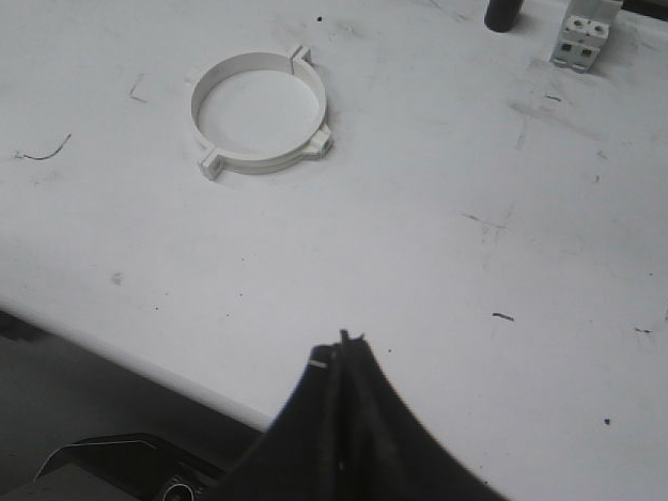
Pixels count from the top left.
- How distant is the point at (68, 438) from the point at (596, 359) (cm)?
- 105.4 centimetres.
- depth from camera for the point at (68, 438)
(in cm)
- 108.1 centimetres.
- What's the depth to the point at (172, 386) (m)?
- 0.375 metres.
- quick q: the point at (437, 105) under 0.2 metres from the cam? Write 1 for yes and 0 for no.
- 0
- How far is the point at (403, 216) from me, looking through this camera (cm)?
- 42.5 centimetres.
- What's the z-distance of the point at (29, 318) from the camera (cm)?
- 39.5 centimetres.
